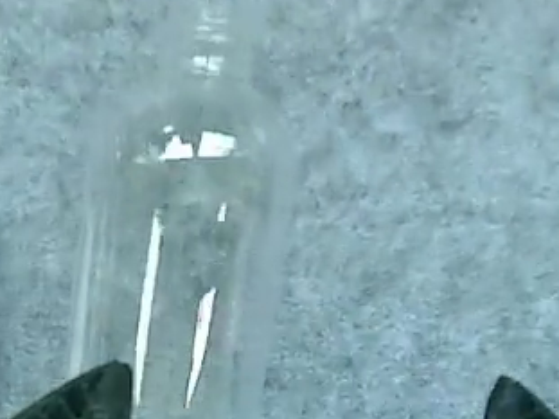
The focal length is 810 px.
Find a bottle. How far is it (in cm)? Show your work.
Pixel: (189, 168)
Edge pixels: (78, 277), (278, 299)
Size in the image = sqrt((278 - 78)^2 + (299 - 277)^2) = 201 px
Real size: about 4.7 cm
Distance = focal length * real size / size in the image = 810 * 4.7 / 201 = 18.9 cm
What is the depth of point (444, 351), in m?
0.193
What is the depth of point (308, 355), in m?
0.192
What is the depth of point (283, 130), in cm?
18.2
